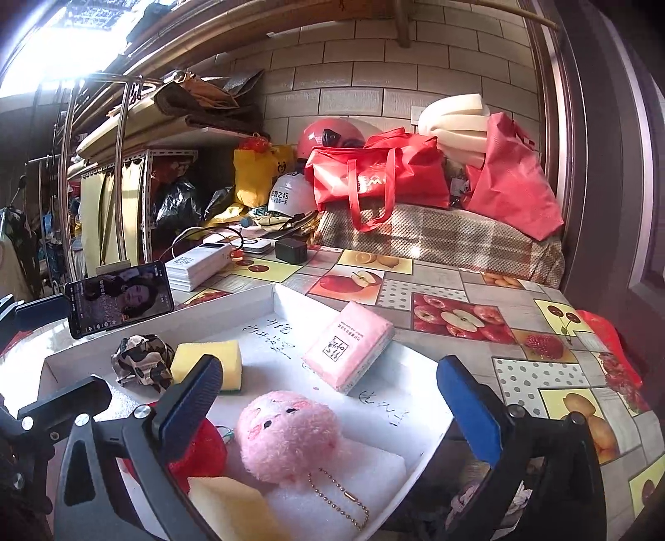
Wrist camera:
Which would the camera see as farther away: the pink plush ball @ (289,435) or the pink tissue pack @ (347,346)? pink tissue pack
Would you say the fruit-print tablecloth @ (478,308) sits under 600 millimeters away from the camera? Yes.
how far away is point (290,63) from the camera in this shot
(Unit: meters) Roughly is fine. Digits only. 0.87
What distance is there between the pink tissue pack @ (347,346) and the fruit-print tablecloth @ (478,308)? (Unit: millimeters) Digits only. 288
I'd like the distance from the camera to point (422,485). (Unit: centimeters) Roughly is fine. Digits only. 13
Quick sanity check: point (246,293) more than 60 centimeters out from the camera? No.
